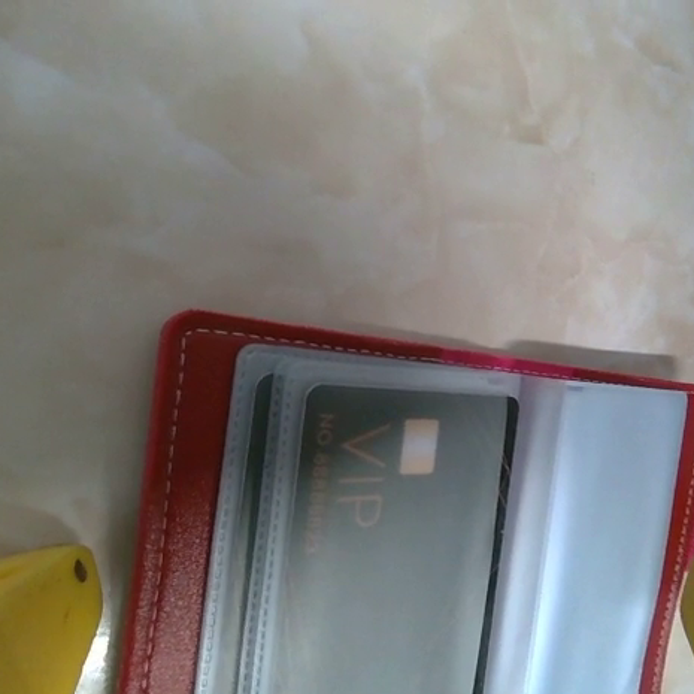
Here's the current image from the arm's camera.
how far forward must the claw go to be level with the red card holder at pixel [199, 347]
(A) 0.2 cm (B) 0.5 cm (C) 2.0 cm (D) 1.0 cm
(C)
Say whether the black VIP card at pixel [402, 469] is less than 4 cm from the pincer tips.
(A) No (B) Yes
(B)
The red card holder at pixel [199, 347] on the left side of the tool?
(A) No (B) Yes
(B)
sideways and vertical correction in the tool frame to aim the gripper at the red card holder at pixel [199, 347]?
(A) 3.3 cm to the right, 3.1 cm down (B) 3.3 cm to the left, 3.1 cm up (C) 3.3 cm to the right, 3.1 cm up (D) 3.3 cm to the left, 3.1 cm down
(B)
